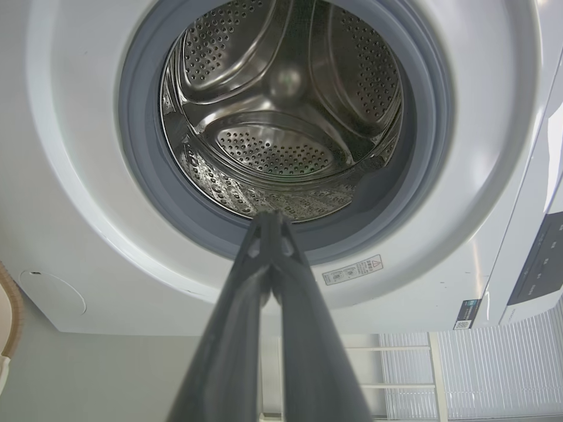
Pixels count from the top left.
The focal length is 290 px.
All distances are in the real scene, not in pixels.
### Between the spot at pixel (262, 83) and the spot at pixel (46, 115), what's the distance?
43.4cm or so.

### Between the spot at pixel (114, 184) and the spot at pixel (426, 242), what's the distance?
39.2cm or so.

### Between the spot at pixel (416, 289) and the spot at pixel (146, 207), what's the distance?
36.9cm or so.

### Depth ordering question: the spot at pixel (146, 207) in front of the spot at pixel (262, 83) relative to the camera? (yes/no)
Yes.

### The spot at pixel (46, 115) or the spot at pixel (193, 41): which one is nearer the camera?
That's the spot at pixel (46, 115).

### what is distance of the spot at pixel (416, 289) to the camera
38.9cm, roughly.

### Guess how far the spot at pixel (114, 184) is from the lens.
It's about 35.1cm away.

